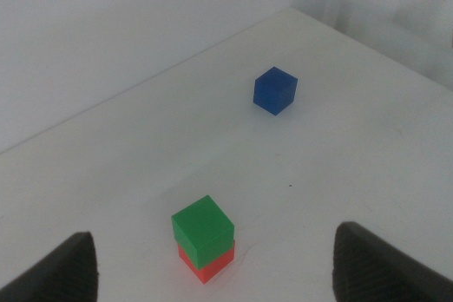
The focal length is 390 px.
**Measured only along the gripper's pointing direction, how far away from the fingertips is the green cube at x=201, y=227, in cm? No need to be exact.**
26 centimeters.

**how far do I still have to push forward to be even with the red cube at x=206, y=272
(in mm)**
280 millimeters.

